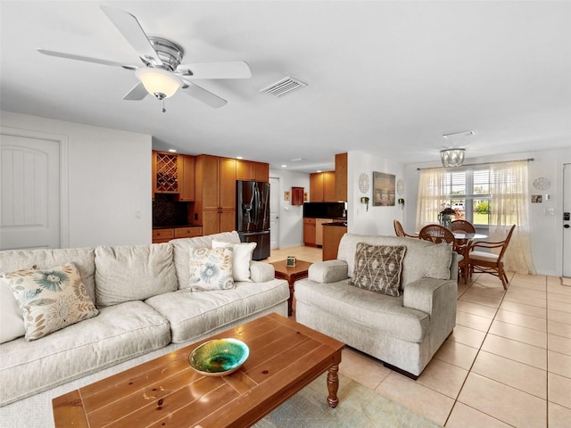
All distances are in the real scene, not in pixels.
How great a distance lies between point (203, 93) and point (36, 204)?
2.78 metres

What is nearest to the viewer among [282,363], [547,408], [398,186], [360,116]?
[282,363]

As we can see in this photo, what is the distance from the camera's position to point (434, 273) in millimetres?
2320

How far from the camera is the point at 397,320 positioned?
1.91 meters

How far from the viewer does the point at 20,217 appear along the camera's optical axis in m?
3.07

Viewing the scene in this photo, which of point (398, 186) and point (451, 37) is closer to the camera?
point (451, 37)

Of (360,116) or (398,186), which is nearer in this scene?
(360,116)

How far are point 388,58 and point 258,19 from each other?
36.7 inches

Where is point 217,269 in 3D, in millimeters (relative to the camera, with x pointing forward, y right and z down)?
(2461, -630, 515)

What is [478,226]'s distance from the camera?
18.3 feet

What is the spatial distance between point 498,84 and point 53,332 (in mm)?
3679

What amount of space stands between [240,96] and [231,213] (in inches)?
136

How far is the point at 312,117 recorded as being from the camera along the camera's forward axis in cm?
305

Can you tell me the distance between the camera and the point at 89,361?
1.52 m

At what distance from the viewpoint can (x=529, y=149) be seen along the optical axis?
4750mm

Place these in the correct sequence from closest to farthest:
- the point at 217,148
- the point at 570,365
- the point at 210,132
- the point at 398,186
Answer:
the point at 570,365
the point at 210,132
the point at 217,148
the point at 398,186

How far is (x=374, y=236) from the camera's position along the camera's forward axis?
282 cm

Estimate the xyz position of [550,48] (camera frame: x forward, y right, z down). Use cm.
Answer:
(169, 168, -105)

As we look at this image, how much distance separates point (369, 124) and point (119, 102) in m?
2.77

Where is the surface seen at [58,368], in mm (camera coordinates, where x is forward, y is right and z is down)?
(1437, -1224, 834)

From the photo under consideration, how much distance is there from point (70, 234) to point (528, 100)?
5223mm

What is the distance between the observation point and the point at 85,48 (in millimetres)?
1717

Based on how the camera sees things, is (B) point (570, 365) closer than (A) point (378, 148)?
Yes
